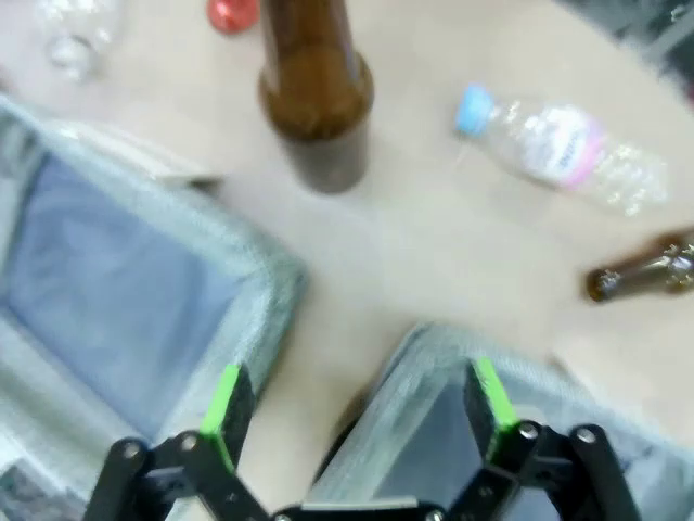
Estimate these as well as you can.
Question: Where along the depth axis is point (88, 48), counting from the camera? Roughly is fine. Don't use digits.
Answer: two hundred eighty-five millimetres

Question: Quick one: depth of point (193, 397)? Roughly is fine. Don't use digits.
Answer: two hundred fifty-eight millimetres

Question: Estimate how far from the lens point (416, 474) is. Roughly is fine. Don't use digits.
Answer: two hundred sixty millimetres

